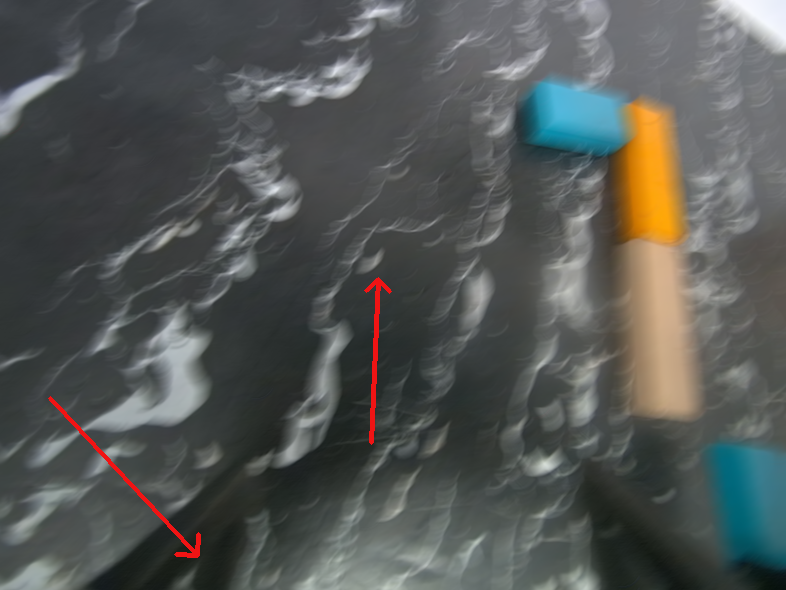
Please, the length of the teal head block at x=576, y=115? Along its longest axis, the teal head block at x=576, y=115 measures 0.063 m.
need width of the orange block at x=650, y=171 The orange block at x=650, y=171 has a width of 0.033 m.
